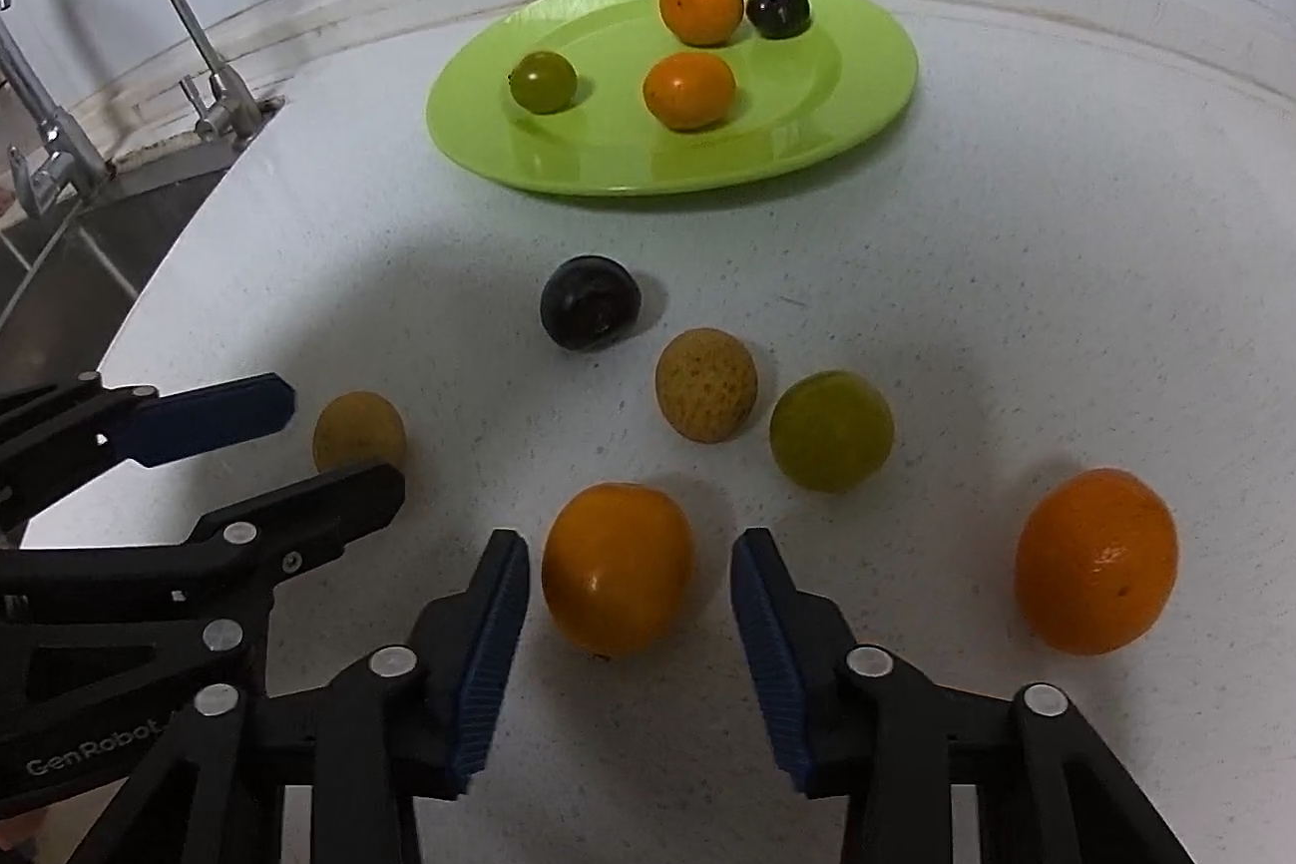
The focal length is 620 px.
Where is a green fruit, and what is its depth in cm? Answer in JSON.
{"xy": [831, 430], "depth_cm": 12.8}
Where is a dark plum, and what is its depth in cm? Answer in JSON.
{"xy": [592, 300], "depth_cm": 16.2}
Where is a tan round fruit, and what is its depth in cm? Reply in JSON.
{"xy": [359, 433], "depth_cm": 14.9}
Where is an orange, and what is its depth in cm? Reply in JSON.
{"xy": [619, 568], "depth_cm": 11.3}
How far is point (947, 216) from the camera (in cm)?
18.5
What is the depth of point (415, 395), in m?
0.179
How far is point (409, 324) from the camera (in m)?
0.196
